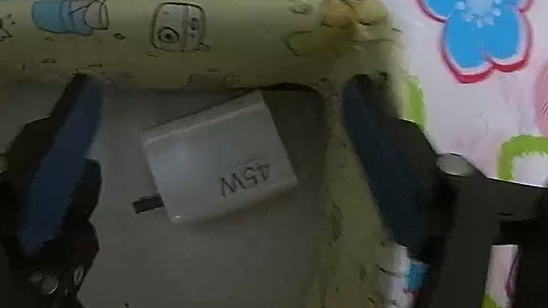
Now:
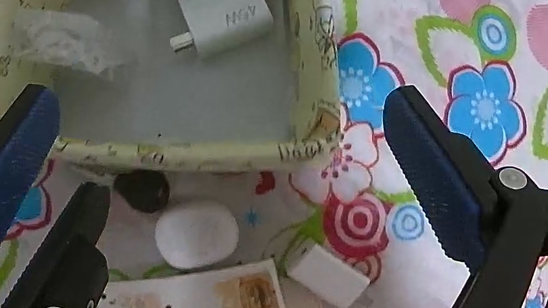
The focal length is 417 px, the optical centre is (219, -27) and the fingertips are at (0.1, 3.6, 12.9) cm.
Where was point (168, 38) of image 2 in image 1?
[131, 196]
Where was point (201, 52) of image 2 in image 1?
[180, 222]
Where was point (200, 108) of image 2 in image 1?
[182, 283]
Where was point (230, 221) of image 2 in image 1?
out of view
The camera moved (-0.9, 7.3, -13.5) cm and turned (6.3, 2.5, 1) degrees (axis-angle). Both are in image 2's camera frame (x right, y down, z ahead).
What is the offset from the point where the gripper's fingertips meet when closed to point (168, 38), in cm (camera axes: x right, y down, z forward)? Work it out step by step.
Same point in image 1: (131, 196)
Lens distortion: large, but it has little effect on this depth
Corrected for the turn = (131, 196) rotated by (-6.3, -2.5, -1) degrees = (110, 264)
Parallax in y = 264 - 38 = 226 px
Pixels from centre = 264 - (-27) = 291 px
Depth = (focal length × move down - pixels from centre × move ahead) / parallax = (417 × 7.3 - 291 × (-13.5)) / 226 = (3044.1 - (-3928.5)) / 226 = 6972.6 / 226 = 30.9 cm
Right of the camera = (x - centre x) × depth / focal length = (168 - 219) × 30.9 / 417 = -3.8 cm
Down from the camera = (y - centre y) × depth / focal length = (38 - (-27)) × 30.9 / 417 = 4.8 cm
Offset = (right, down, depth) - fingertips = (-3.8, 4.8, 30.9) - (0.1, 3.6, 12.9) = (-3.9, 1.2, 18.0) cm
Between the fingers? no
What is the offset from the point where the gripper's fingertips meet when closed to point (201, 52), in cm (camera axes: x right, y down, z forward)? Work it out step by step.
Same point in image 1: (180, 222)
Lens distortion: too large to triangulate
Estimated depth ≈ 27.7 cm
Right of the camera = (x - centre x) × depth / focal length = (201 - 219) × 27.7 / 417 = -1.2 cm
Down from the camera = (y - centre y) × depth / focal length = (52 - (-27)) × 27.7 / 417 = 5.2 cm
Offset = (right, down, depth) - fingertips = (-1.2, 5.2, 27.7) - (0.1, 3.6, 12.9) = (-1.3, 1.6, 14.8) cm
Between the fingers? no
